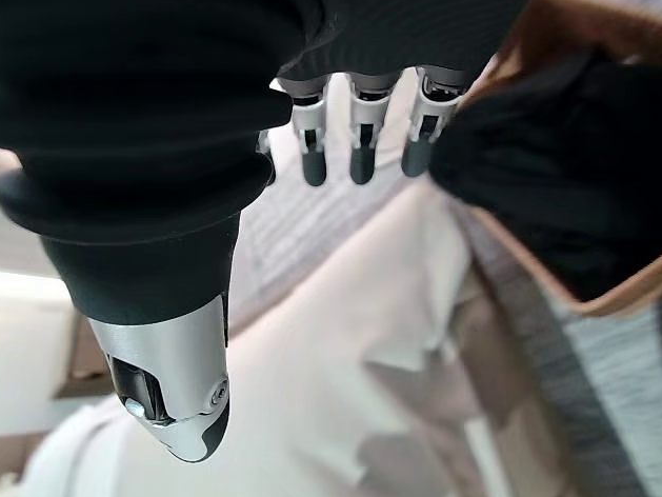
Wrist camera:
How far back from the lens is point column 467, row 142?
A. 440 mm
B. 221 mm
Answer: A
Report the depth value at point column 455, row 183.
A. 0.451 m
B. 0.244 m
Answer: A
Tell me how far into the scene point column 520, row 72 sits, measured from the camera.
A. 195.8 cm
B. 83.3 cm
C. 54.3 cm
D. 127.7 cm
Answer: C
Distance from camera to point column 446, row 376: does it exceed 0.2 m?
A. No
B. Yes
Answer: B
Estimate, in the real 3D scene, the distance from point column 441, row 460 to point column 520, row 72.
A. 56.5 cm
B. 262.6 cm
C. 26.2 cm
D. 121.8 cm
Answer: A
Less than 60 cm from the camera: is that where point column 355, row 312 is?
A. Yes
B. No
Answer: A
